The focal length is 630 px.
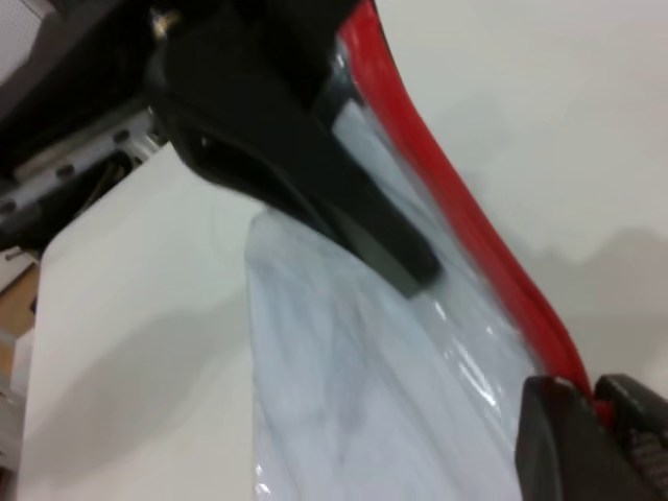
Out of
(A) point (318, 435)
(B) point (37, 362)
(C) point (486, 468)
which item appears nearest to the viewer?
(C) point (486, 468)

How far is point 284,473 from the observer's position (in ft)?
0.95

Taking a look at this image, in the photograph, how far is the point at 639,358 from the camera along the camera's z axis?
0.24 metres

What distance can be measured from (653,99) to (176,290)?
32.1 centimetres

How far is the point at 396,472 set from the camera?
9.94 inches

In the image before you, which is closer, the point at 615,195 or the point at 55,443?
the point at 615,195

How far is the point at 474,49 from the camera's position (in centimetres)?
41.7

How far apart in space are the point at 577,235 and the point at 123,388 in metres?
0.30

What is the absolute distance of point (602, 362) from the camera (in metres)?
0.25

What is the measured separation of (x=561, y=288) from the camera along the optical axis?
10.84 inches

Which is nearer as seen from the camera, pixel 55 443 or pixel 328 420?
pixel 328 420

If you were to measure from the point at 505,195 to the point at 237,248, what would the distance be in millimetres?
194

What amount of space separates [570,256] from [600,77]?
11.6 cm

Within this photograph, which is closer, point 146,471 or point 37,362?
point 146,471

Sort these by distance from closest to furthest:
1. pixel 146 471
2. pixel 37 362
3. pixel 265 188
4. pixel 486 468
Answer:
pixel 265 188 → pixel 486 468 → pixel 146 471 → pixel 37 362

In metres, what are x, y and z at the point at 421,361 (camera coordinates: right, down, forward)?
(0.039, 0.045, 0.269)

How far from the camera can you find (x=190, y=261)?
0.47m

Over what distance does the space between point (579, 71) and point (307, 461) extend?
251 millimetres

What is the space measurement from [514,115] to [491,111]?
0.057 ft

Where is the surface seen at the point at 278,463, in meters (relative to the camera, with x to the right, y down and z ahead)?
(-0.023, 0.096, 0.294)

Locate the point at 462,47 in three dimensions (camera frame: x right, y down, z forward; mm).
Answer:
(89, -139, 425)

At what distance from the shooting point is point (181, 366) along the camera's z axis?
405mm

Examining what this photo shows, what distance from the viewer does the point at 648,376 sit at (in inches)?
9.24
